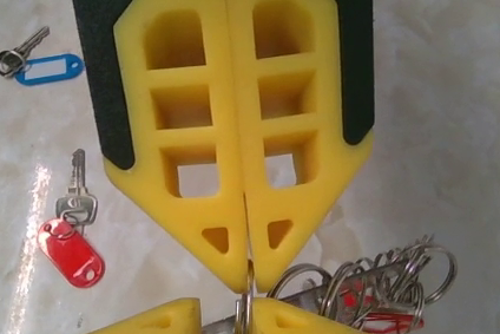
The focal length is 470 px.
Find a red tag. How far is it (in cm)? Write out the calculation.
Location: (65, 247)
Edges: (55, 266), (85, 239)
Apparent size = sqrt((85 - 55)^2 + (266 - 239)^2) = 40 px
Real size: about 2.3 cm
Distance from the camera = focal length * real size / apparent size = 470 * 2.3 / 40 = 27.0 cm
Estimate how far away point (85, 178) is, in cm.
30.2
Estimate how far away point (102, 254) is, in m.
0.280
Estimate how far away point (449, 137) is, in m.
0.318
